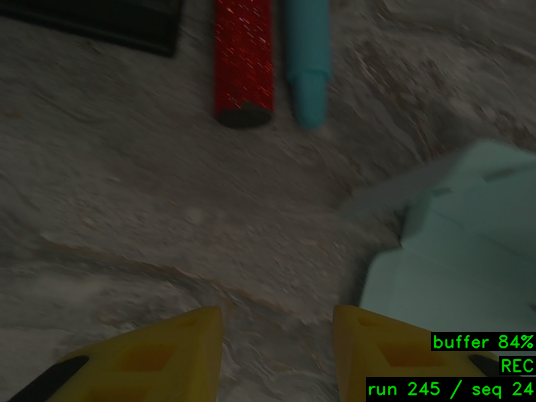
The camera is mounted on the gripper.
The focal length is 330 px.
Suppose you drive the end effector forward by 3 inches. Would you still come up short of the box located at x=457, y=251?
Yes
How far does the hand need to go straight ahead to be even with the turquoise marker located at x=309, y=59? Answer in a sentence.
Moving straight along its axis, the tool tip reaches the level of the turquoise marker located at x=309, y=59 after 7.0 inches.
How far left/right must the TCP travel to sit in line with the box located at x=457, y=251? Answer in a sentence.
The horizontal offset in the image from the tool tip to the box located at x=457, y=251 is 6.1 inches right.
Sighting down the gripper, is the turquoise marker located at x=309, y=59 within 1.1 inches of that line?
No
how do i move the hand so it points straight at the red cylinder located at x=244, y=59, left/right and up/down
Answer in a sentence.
For a straight-on approach to the red cylinder located at x=244, y=59, shift the end effector 0.8 inches left and 2.5 inches up.
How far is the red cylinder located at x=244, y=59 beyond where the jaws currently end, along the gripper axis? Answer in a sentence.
The fingertips would draw level with the red cylinder located at x=244, y=59 after a forward move of 6.0 inches.
